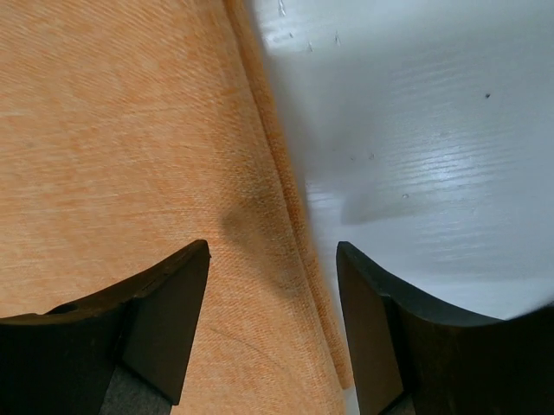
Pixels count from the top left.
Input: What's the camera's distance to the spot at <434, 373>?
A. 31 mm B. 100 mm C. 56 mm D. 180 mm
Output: C
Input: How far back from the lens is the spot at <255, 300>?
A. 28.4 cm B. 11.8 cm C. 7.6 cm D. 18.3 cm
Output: D
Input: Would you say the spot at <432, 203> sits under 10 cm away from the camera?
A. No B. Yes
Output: A
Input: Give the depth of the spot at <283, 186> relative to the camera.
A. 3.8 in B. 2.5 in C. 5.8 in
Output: C
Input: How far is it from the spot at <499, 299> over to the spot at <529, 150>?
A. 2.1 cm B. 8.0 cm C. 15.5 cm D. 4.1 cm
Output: B
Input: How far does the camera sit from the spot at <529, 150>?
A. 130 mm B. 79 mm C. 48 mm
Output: A
